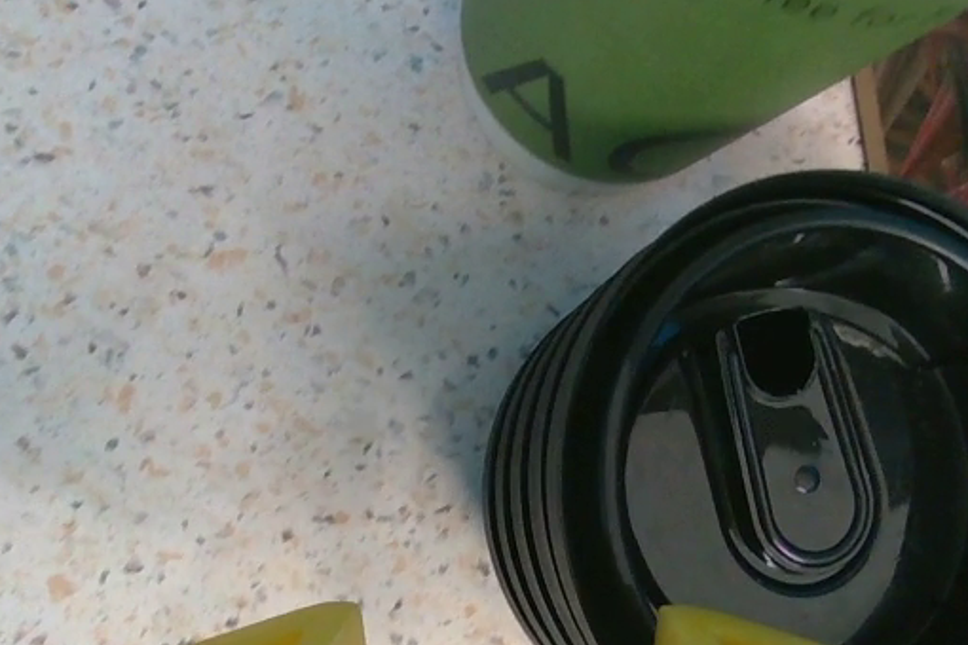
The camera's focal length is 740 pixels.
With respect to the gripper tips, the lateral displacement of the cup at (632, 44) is 1.7 centimeters right.
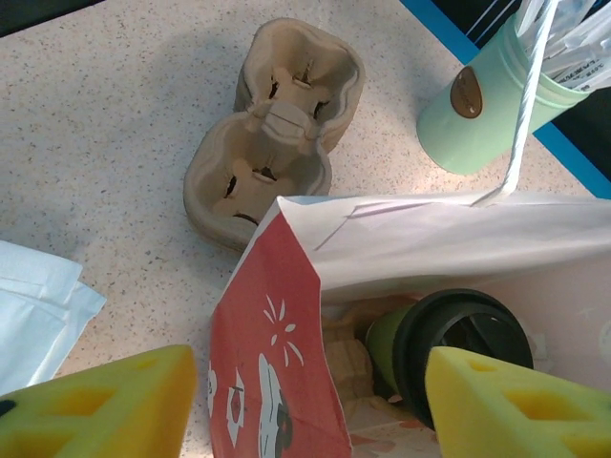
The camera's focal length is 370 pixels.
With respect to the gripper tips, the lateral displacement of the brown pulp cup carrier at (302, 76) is 1.0 centimeters left.
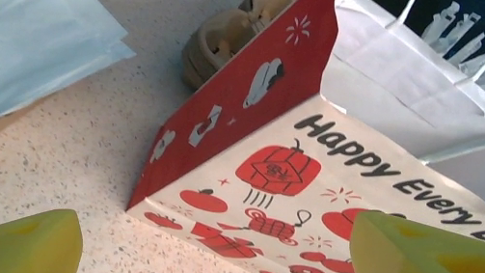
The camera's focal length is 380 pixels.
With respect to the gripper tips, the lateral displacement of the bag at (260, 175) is 2.9 centimeters right.
